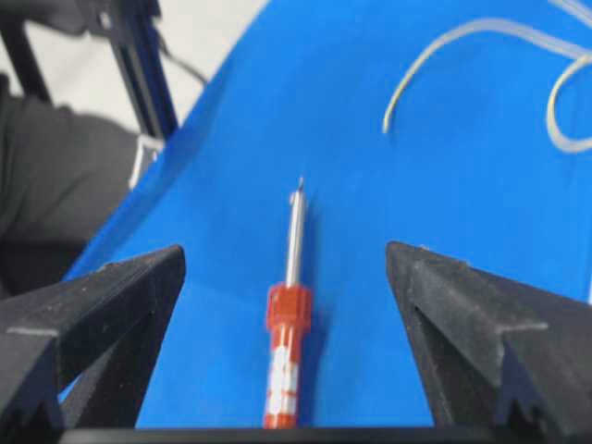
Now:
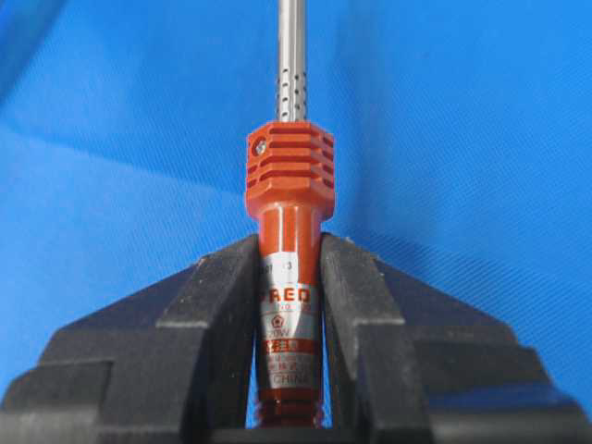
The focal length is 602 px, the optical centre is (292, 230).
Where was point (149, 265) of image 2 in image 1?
[234, 344]
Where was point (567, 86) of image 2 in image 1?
[491, 271]
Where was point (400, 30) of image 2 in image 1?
[398, 226]
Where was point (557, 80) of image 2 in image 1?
[485, 266]
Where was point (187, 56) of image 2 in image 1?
[270, 226]
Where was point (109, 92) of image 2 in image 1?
[220, 241]
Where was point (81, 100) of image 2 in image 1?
[203, 243]
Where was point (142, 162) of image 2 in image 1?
[236, 284]
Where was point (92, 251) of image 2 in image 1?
[200, 333]
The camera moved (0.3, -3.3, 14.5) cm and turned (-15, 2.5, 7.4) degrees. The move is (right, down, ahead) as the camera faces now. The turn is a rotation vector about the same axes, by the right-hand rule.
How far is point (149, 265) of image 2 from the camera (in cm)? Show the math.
Match in image 1: (234, 344)
Lens distortion: small
Corrected for the turn = (234, 344) rotated by (15, -2.5, -7.4) degrees = (213, 194)
Disparity in y = 194 - 265 = -71 px
Pixels from centre = 194 - 230 = -36 px
Depth = (focal length * move down - pixels from centre * move ahead) / disparity = (602 * (-3.3) - (-36) * 14.5) / (-71) = (-1986.6 - (-522)) / (-71) = -1464.6 / (-71) = 20.6 cm
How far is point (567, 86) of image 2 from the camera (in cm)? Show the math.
Match in image 1: (491, 271)
Lens distortion: small
Corrected for the turn = (491, 271) rotated by (15, -2.5, -7.4) degrees = (460, 88)
Disparity in x = 460 - 567 = -107 px
Pixels from centre = 460 - 292 = 168 px
Depth = (focal length * move right - pixels from centre * move ahead) / disparity = (602 * 0.3 - 168 * 14.5) / (-107) = (180.6 - 2436) / (-107) = -2255.4 / (-107) = 21.1 cm
